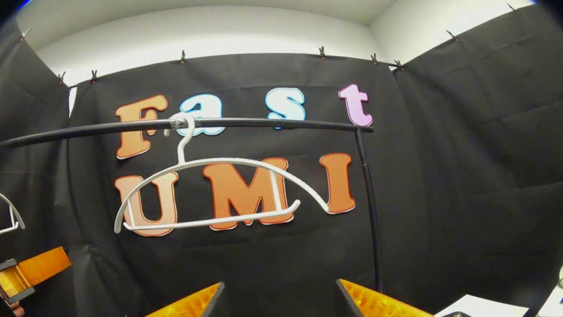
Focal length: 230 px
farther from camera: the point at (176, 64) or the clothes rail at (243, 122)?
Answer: The point at (176, 64).
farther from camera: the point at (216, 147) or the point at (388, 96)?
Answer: The point at (388, 96).
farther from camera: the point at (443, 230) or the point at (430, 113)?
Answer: The point at (430, 113).
